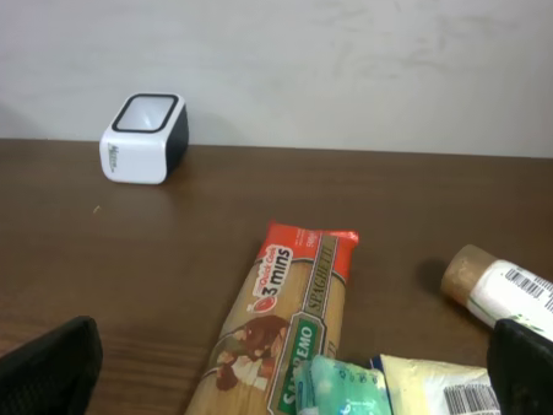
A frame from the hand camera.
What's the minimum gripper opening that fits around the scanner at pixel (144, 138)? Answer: Around 11.7 centimetres, I'd say.
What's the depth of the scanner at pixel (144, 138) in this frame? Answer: Around 50.5 centimetres.
